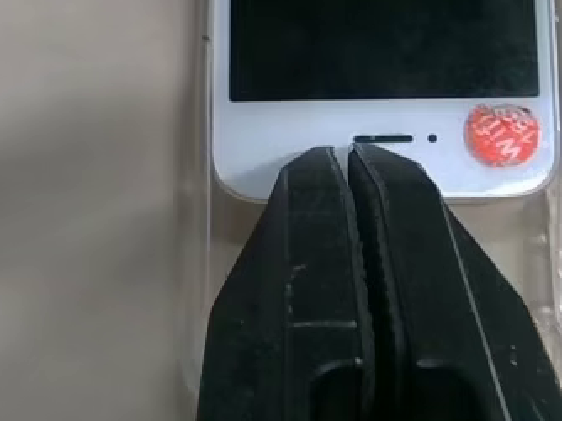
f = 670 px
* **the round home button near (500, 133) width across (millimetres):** 11
